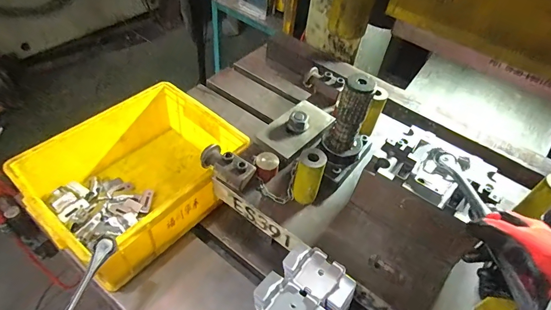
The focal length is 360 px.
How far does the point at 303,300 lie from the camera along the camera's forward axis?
43.8 cm

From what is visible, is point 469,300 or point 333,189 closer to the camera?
point 469,300

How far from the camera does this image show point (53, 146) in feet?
2.08

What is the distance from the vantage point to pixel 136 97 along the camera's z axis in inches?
28.56

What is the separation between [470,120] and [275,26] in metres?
0.80

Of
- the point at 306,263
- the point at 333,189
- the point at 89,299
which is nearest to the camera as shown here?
the point at 306,263

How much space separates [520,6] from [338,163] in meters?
0.39

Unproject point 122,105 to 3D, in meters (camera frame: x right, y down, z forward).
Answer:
(-0.305, -0.098, 0.711)

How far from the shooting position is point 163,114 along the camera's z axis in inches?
32.26

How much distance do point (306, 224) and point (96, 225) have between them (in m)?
0.37

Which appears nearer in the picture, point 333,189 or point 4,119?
point 333,189

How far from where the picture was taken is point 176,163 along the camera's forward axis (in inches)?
30.83

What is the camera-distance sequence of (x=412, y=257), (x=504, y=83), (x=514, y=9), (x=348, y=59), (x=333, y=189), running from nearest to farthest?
(x=514, y=9)
(x=412, y=257)
(x=333, y=189)
(x=348, y=59)
(x=504, y=83)

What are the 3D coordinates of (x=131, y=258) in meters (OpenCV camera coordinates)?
(-0.237, 0.171, 0.588)

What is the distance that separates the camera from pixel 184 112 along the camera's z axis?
2.533 ft

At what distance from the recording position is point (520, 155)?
2.673 ft

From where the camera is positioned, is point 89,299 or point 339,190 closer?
point 339,190

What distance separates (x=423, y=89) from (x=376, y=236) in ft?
2.68

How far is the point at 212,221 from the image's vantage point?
2.279ft

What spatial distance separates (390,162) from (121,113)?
52.1 cm

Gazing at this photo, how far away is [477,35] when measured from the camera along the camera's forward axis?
0.30m

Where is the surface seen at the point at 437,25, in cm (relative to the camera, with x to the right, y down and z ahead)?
(14.5, -11.6, 31.9)

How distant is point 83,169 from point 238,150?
12.38 inches
